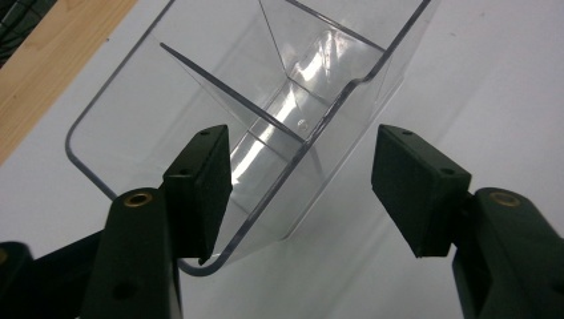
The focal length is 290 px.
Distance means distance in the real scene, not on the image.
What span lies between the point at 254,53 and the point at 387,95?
0.091 metres

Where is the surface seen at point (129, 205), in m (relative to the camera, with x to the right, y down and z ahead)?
(-0.036, 0.011, 0.068)

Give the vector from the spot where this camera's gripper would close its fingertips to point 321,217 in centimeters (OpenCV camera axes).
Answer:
(1.4, 3.3, 6.1)

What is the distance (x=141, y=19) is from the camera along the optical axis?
0.231 m

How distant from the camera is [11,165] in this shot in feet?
0.771

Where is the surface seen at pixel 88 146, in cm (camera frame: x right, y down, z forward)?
(-6.3, -0.4, 9.3)

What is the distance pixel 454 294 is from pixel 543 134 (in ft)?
0.327

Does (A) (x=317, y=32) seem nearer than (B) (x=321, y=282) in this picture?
No

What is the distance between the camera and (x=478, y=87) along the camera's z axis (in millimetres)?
169

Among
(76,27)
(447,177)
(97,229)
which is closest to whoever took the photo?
(447,177)

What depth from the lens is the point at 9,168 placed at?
235mm

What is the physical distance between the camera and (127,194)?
72 millimetres

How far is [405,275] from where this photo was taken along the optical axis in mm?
157

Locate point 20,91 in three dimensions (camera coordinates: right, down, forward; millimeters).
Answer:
(-242, -64, 265)

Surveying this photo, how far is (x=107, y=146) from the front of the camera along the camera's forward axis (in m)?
0.099

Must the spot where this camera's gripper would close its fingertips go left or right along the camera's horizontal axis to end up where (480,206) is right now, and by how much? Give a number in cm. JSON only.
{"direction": "right", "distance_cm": 3.8}

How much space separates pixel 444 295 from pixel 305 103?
0.135m

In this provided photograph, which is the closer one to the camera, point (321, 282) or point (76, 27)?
point (321, 282)

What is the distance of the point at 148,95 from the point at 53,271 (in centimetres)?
6.6

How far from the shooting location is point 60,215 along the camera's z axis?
21.5 centimetres

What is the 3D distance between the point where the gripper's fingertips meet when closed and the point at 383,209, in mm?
78

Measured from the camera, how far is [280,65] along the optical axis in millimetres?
197

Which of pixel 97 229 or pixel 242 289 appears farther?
pixel 97 229

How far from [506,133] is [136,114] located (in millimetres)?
187

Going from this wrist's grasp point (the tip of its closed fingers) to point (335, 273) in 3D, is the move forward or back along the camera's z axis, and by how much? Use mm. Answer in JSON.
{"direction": "forward", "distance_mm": 53}

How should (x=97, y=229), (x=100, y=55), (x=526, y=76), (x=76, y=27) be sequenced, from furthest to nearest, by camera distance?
1. (x=76, y=27)
2. (x=100, y=55)
3. (x=97, y=229)
4. (x=526, y=76)

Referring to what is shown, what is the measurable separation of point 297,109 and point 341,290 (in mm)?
112
